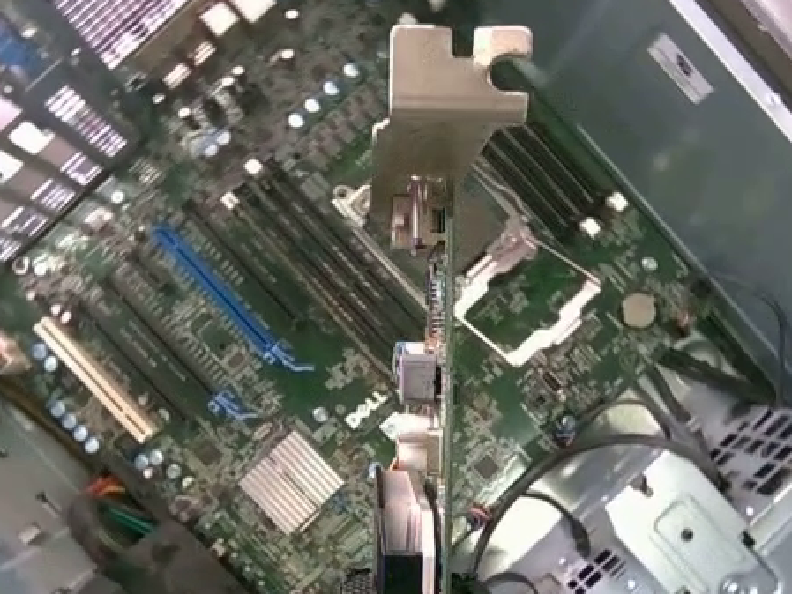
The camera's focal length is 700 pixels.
the finned aluminium heatsink est. width ... 4.3 cm.
